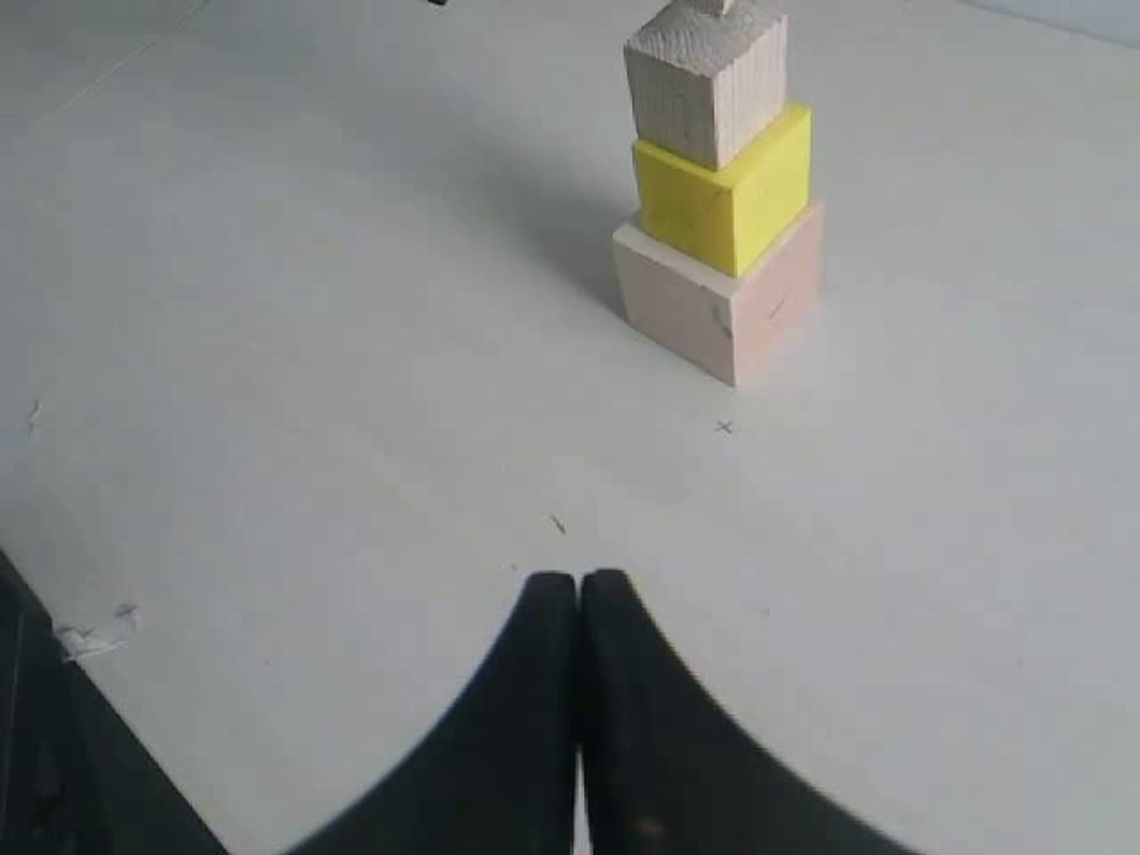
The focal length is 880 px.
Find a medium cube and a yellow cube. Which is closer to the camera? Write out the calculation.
Medium cube: at (708, 84), depth: about 35.5 cm
Yellow cube: at (725, 195), depth: about 39.3 cm
Depths: 35.5 < 39.3
Closer: medium cube
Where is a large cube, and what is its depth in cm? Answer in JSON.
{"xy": [722, 294], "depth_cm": 43.8}
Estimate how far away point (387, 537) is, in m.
0.493
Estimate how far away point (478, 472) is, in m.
0.505
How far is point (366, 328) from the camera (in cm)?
58.4
